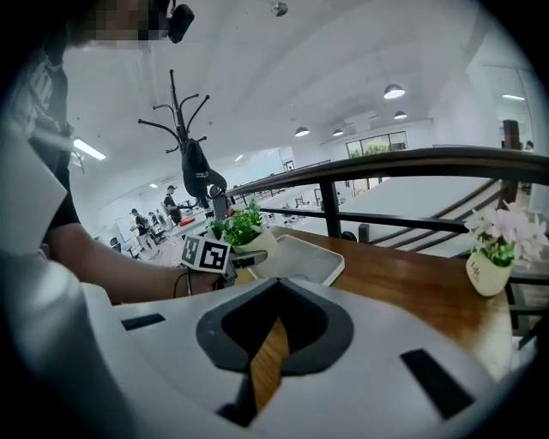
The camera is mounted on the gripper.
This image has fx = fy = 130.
**Question:** Of the tray near (x=304, y=258) and the flower near (x=241, y=227), which one is farther from the camera?
**Answer:** That would be the tray.

**Question:** So how far away from us is point (x=283, y=107) in this picture?
**Answer:** About 352.9 cm from the camera.

**Question:** Along the viewing direction, how far away is point (x=297, y=182)?
**Answer:** It's 63.4 cm away.

**Question:** Which is nearest the camera out of point (x=229, y=148) and point (x=282, y=275)?
**Answer:** Point (x=282, y=275) is nearer.

